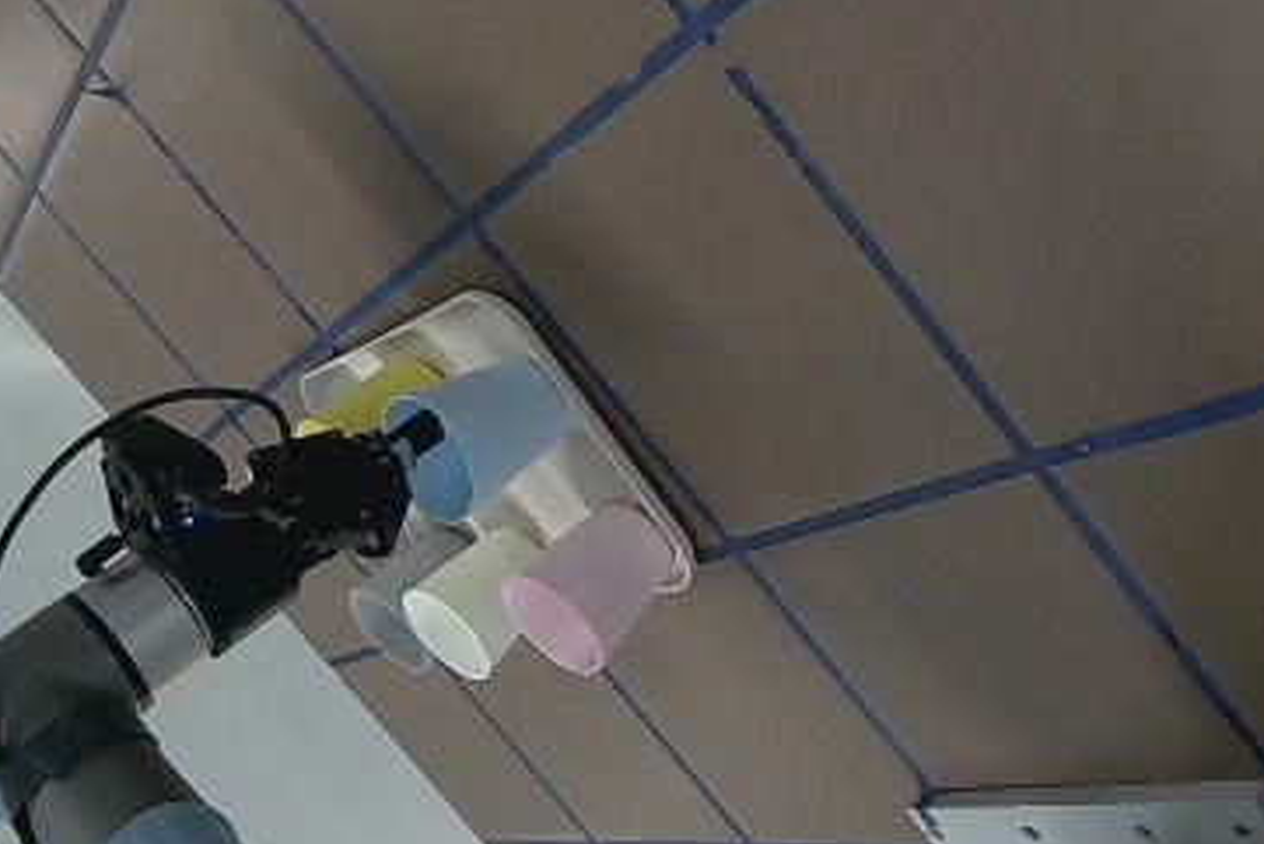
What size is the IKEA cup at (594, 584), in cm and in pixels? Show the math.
Actual size ~ 9.7 cm
Endpoints: (536, 643), (652, 527)
Size in the image = sqrt((652 - 536)**2 + (643 - 527)**2) = 164 px
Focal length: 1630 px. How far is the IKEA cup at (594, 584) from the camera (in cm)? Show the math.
Distance from the camera = focal length * actual size / size in the image = 1630 * 9.7 / 164 = 96.4 cm
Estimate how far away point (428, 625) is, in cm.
110.0
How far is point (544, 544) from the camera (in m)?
1.084
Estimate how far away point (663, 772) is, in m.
1.202
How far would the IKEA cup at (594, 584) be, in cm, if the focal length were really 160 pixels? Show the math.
Distance from the camera = focal length * actual size / size in the image = 160 * 9.7 / 164 = 9.5 cm
